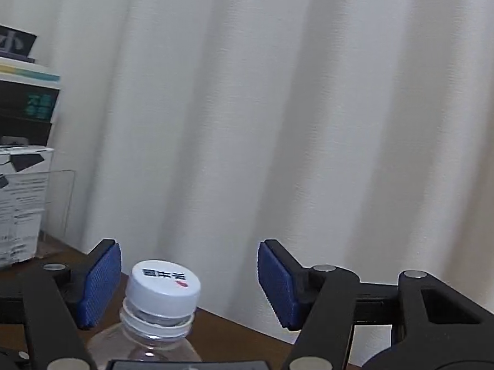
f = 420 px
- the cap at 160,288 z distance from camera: 6.2 inches
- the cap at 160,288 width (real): 1.1 inches
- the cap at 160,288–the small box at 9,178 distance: 13.4 inches
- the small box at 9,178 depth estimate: 17.1 inches
